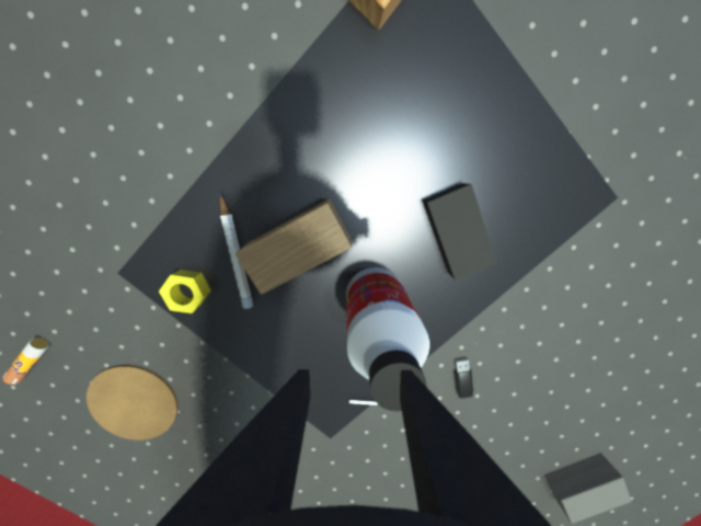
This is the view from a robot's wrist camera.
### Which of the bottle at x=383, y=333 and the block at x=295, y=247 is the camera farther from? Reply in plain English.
The block lies farther out.

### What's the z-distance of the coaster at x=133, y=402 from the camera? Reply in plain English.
It's 319 millimetres away.

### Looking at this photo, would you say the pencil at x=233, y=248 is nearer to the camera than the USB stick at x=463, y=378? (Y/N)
Y

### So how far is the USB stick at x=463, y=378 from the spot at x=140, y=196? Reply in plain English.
They're about 336 millimetres apart.

